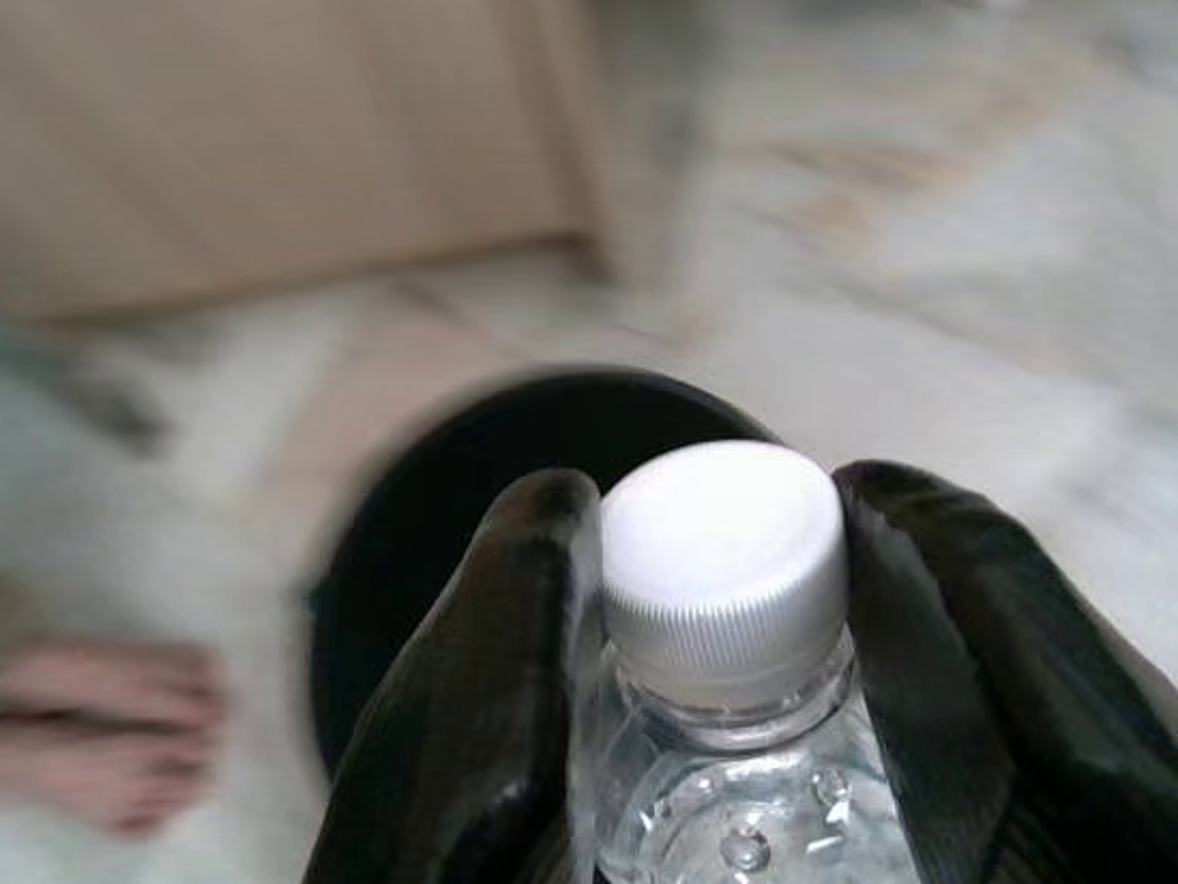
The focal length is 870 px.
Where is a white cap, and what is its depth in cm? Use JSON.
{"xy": [726, 563], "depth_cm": 8.6}
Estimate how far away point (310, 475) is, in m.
0.841
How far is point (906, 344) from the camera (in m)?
0.799
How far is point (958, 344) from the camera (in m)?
0.795
